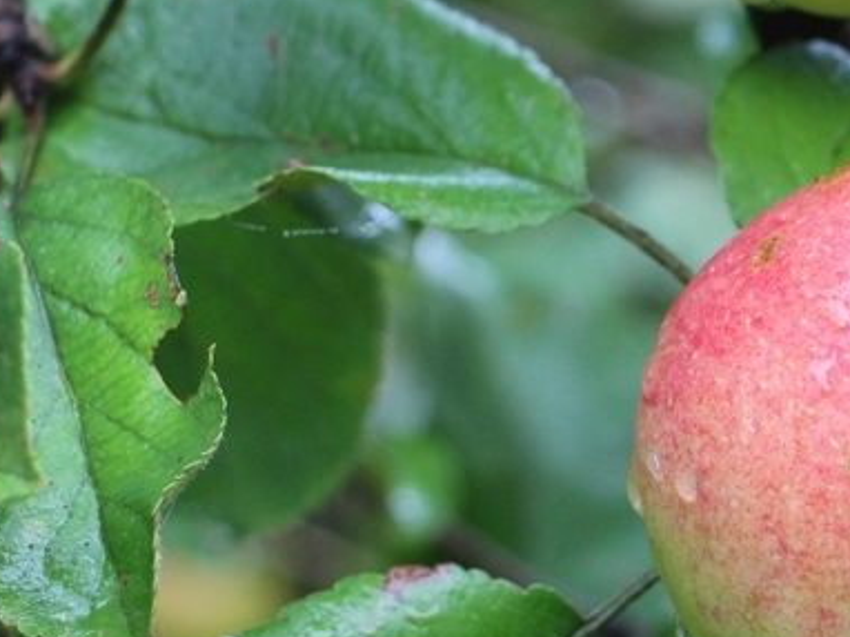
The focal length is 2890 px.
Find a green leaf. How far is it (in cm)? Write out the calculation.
Location: (325, 101)
Edges: (90, 74), (577, 128)
Size in the image = sqrt((577 - 90)^2 + (128 - 74)^2) = 490 px
True size ≈ 5.8 cm
Distance = focal length * true size / size in the image = 2890 * 5.8 / 490 = 34.2 cm
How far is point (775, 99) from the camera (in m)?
0.333
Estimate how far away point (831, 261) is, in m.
0.286
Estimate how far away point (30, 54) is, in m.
0.332
